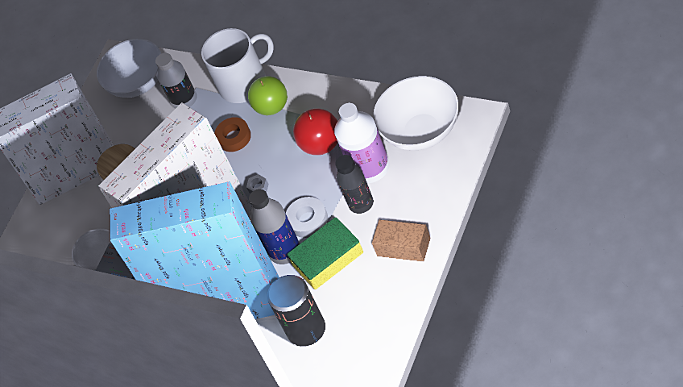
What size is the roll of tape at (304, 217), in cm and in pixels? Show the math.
Actual size ≈ 6.2 cm
Endpoints: (291, 224), (324, 207)
Apparent size = √((324 − 291)² + (224 − 207)²) = 37 px
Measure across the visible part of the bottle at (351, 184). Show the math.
Actual size ≈ 4.4 cm
Endpoints: (340, 189), (365, 179)
Apparent size = √((365 − 340)² + (189 − 179)²) = 27 px
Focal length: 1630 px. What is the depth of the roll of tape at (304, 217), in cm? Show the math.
Depth = focal length × actual size / apparent size = 1630 × 6.2 / 37 = 273.1 cm
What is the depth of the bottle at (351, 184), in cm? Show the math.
Depth = focal length × actual size / apparent size = 1630 × 4.4 / 27 = 265.6 cm
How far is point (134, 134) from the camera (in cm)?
295.6
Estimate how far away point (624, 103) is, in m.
3.757
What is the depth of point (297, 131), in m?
2.782
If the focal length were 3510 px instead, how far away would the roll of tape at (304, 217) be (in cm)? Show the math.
Depth = focal length × actual size / apparent size = 3510 × 6.2 / 37 = 588.2 cm
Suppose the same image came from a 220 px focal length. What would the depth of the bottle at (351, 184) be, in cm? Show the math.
Depth = focal length × actual size / apparent size = 220 × 4.4 / 27 = 35.9 cm
